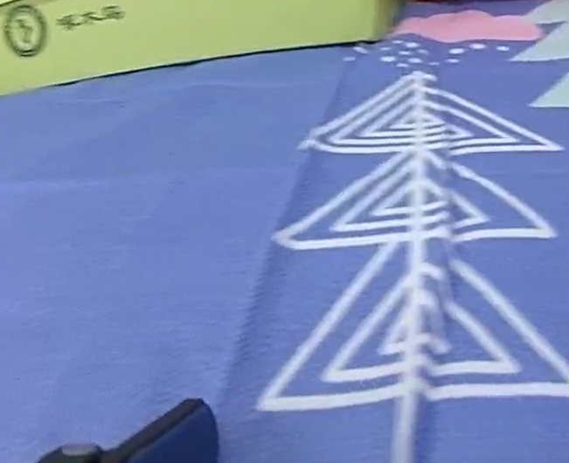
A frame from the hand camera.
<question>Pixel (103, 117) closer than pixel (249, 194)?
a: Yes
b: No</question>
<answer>b: No</answer>
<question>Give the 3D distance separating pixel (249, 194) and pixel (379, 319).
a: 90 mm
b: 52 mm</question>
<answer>a: 90 mm</answer>
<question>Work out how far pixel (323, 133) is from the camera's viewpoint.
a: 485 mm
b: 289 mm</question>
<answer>b: 289 mm</answer>
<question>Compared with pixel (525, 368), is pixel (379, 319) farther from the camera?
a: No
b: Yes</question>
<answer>b: Yes</answer>
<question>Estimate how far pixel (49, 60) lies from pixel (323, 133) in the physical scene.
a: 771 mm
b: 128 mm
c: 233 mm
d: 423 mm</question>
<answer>c: 233 mm</answer>
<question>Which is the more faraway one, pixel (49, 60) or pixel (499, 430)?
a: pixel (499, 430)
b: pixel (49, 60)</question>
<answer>b: pixel (49, 60)</answer>
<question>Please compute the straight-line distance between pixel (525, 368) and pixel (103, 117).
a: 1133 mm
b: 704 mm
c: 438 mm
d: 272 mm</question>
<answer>d: 272 mm</answer>
